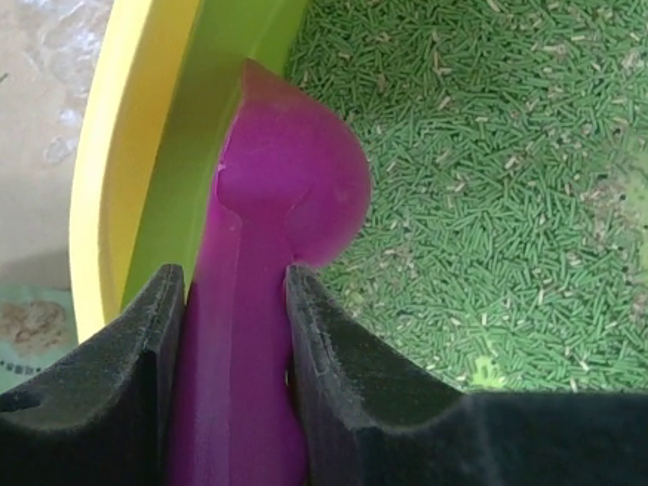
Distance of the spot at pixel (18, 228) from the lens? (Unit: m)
About 0.379 m.
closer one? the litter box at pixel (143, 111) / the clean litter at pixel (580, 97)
That's the litter box.
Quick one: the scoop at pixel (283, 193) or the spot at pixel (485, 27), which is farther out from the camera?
Probably the spot at pixel (485, 27).
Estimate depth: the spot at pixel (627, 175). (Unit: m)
The spot at pixel (627, 175) sits about 0.256 m away.
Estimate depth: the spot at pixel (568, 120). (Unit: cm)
It's about 25.7 cm away.
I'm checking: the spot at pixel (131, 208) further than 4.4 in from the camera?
Yep
